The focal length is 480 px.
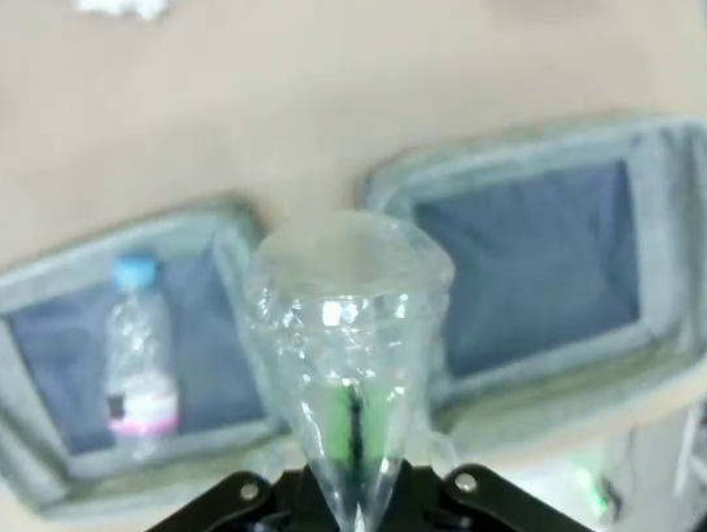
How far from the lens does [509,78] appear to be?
13.83 inches

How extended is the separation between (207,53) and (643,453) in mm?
1909

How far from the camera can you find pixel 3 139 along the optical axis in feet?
1.05

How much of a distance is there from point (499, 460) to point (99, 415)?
388 mm

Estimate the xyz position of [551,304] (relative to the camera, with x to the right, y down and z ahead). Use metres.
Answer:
(0.173, 0.031, 0.395)

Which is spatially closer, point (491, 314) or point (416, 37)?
point (416, 37)

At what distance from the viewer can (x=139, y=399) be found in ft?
1.09

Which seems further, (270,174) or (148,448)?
(148,448)

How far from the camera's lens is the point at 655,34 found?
1.148 feet

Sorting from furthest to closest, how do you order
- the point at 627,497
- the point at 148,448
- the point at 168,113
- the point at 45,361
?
the point at 627,497 → the point at 148,448 → the point at 45,361 → the point at 168,113

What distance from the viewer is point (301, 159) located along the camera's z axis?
1.159 ft

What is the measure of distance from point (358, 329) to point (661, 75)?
435 millimetres

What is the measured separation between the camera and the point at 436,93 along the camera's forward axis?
0.35m

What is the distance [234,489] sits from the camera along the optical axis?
9.6 cm

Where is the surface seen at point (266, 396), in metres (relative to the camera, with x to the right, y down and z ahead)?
(-0.073, 0.109, 0.391)

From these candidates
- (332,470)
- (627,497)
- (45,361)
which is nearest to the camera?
(332,470)

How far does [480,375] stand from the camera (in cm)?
40.3

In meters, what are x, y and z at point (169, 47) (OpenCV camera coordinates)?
(-0.137, -0.167, 0.321)

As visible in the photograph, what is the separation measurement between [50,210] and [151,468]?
0.817ft

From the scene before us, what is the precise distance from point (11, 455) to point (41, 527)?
0.18 meters

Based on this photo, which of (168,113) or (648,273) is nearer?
(168,113)

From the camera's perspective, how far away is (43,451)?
1.191 ft

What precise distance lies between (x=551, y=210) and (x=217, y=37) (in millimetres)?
296
